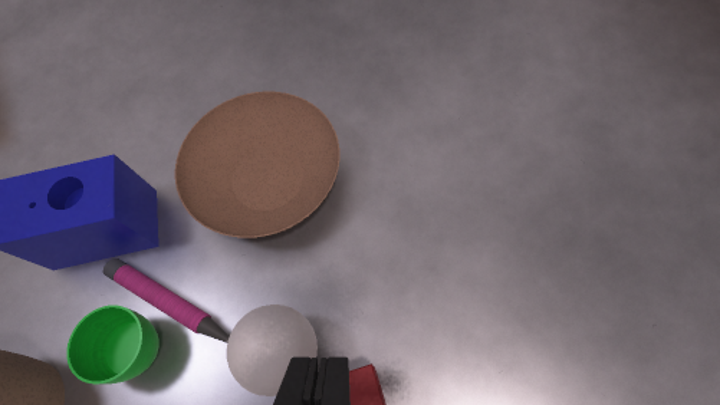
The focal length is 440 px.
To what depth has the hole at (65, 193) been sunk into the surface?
Around 1.7 cm
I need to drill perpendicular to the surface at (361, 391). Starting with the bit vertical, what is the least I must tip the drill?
Around 0 deg
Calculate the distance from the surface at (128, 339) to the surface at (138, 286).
Around 4.0 cm
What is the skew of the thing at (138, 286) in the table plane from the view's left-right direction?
Around 30 deg
